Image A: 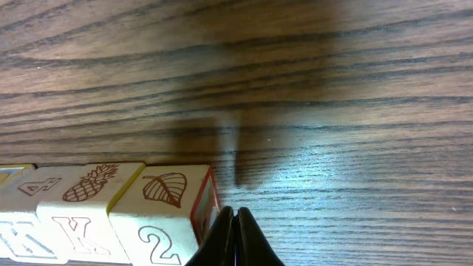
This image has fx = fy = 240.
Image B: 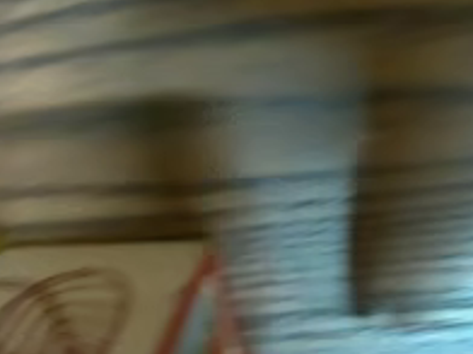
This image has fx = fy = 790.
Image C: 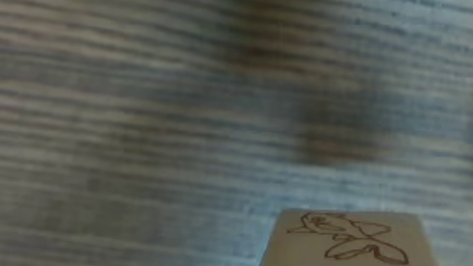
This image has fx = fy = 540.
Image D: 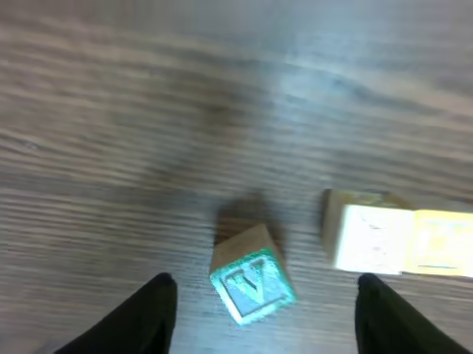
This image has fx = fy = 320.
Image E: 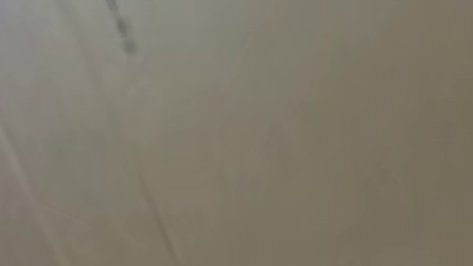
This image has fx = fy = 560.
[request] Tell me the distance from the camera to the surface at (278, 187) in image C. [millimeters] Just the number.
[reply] 149
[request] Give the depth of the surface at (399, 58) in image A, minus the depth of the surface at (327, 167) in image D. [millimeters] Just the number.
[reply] -85
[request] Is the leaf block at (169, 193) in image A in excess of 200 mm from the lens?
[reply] No
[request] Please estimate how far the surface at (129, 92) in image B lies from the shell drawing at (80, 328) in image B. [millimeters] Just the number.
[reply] 28
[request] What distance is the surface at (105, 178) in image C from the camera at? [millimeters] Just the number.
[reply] 155
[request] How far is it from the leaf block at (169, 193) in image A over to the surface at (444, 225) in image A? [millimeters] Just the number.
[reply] 113
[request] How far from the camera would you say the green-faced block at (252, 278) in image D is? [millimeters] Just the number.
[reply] 130
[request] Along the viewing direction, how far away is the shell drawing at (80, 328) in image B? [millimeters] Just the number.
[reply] 95
